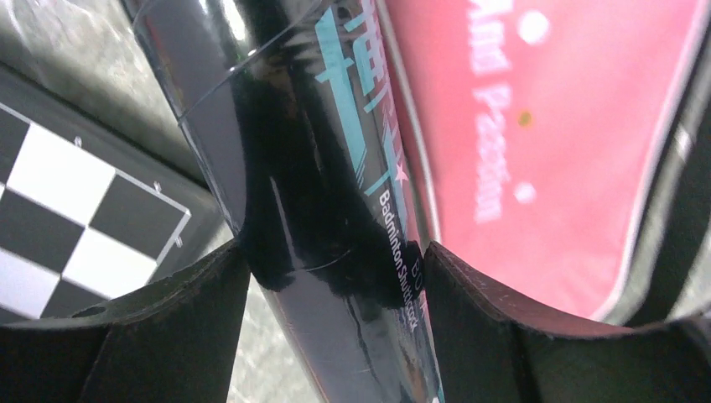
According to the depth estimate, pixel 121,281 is 19 cm from the camera.
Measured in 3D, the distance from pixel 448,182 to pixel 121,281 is 17 cm.
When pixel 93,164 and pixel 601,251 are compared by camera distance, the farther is pixel 601,251.
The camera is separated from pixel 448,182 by 17 cm.
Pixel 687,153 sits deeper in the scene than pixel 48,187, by 3 cm.
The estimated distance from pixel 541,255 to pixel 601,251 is 3 cm.
